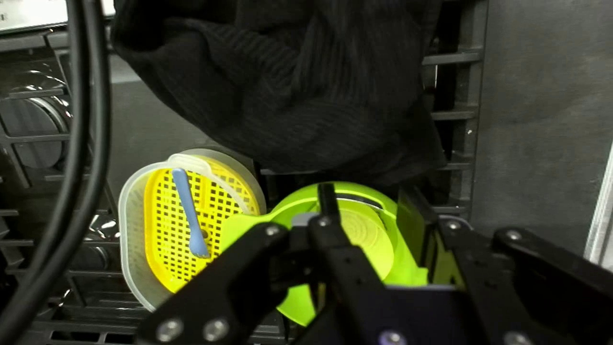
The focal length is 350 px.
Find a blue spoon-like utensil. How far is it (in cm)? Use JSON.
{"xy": [191, 213], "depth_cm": 42.5}
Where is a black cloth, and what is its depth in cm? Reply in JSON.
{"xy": [288, 95], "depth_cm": 32.9}
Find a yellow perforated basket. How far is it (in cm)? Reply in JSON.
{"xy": [165, 230], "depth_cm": 48.7}
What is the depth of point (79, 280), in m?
0.610
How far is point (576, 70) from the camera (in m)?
0.434
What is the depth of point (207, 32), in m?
0.322
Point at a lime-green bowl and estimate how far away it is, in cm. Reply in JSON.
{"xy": [368, 234], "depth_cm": 38.4}
